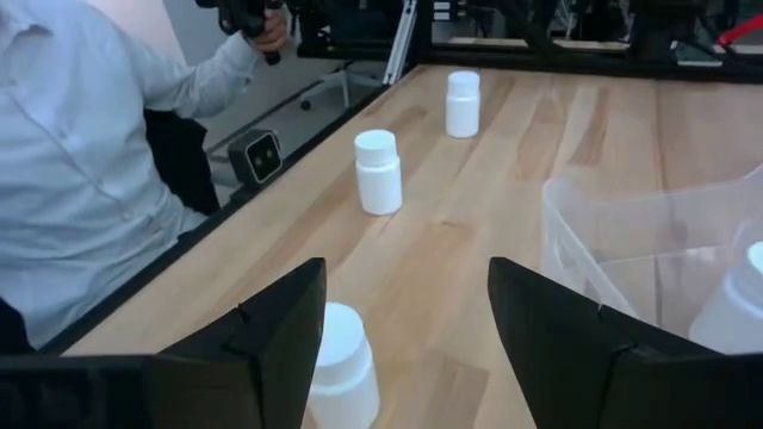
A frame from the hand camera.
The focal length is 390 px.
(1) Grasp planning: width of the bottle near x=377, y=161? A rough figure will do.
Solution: 4 centimeters
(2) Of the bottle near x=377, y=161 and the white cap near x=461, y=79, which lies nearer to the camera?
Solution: the bottle
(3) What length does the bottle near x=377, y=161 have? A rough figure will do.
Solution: 8 centimeters
